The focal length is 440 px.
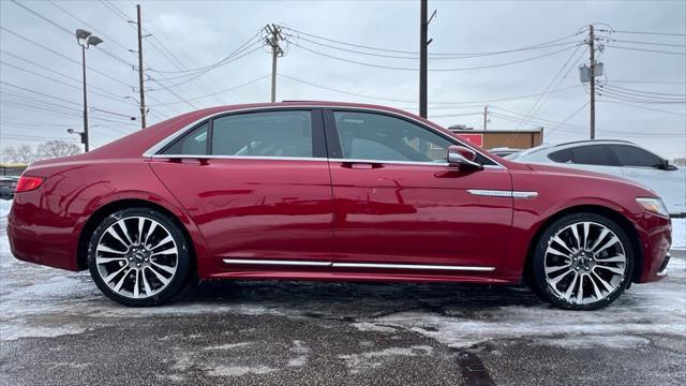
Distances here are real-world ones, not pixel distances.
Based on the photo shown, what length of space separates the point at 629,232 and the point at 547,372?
170 cm

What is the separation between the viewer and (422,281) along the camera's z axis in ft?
10.5

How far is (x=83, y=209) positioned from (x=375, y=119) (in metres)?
2.27

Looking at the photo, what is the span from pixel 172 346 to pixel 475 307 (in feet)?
7.04

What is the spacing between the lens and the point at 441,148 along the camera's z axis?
3.38 m

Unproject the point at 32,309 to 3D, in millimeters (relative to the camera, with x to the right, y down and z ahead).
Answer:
(-2274, 852, 3240)

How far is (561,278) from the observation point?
328cm

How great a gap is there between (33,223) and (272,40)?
103 feet

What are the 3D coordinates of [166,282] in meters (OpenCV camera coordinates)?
(-1.29, 0.65, 3.23)

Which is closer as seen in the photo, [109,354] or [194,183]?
[109,354]

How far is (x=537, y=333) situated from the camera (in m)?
2.82

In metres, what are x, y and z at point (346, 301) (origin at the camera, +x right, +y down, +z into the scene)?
(0.03, 0.85, 3.44)

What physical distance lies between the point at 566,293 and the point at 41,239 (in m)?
3.91

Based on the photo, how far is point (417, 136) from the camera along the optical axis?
3402mm

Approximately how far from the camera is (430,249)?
3168 millimetres

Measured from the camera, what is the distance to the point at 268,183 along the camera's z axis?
125 inches

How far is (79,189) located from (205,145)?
0.95m

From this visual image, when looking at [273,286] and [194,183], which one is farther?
[273,286]

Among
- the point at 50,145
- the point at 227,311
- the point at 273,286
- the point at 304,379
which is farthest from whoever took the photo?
the point at 50,145

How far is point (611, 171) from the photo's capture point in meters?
7.60

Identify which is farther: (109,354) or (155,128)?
(155,128)

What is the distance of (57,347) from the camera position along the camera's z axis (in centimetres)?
253

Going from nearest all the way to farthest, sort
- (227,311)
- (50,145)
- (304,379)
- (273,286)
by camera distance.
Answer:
(304,379)
(227,311)
(273,286)
(50,145)
